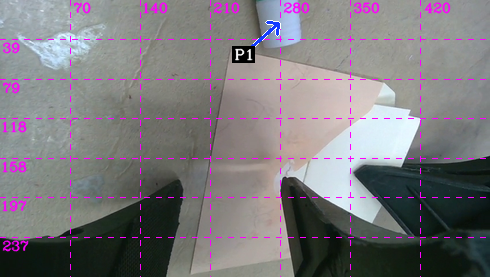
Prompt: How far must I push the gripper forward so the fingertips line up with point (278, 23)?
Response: 0.039 m

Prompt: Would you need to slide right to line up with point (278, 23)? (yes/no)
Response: yes

